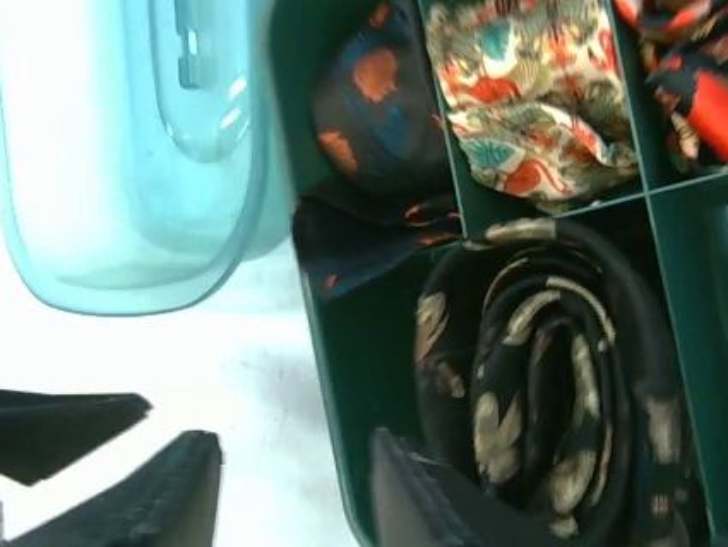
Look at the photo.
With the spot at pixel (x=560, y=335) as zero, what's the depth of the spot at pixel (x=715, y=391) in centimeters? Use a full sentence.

Compared with the spot at pixel (x=560, y=335), the spot at pixel (x=715, y=391) is farther from the lens by 3.7 cm.

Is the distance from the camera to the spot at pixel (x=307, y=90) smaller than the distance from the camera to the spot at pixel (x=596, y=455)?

No

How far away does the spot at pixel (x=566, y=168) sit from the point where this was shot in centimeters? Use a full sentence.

The spot at pixel (x=566, y=168) lies at roughly 23.8 cm from the camera.

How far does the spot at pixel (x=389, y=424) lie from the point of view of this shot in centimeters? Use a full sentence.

The photo places the spot at pixel (x=389, y=424) at a depth of 27.6 cm.

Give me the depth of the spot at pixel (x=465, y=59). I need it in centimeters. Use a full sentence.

In camera coordinates, the spot at pixel (x=465, y=59) has a depth of 23.4 cm.

